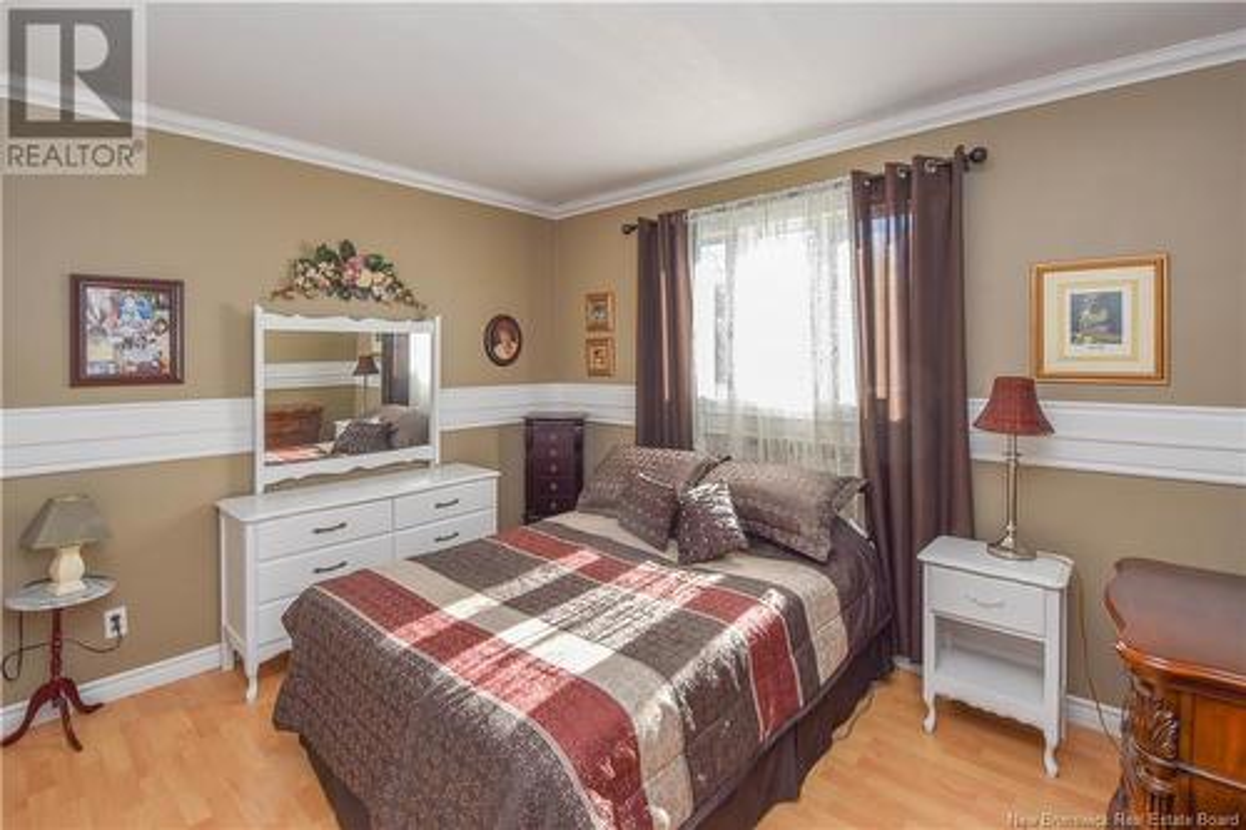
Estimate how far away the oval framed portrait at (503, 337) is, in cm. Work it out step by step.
Endpoints: (503, 313), (503, 367)
Physical size ≈ 36.4 cm
Size in pixels = 367 - 313 = 54 px
Focal length ≈ 610 px
Distance from the camera = focal length × physical size / size in pixels = 610 × 36.4 / 54 = 411.2 cm
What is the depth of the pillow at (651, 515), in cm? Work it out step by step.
Endpoints: (662, 479), (638, 538)
Physical size ≈ 29.3 cm
Size in pixels = √((662 - 638)² + (538 - 479)²) = 64 px
Distance from the camera = focal length × physical size / size in pixels = 610 × 29.3 / 64 = 279.3 cm
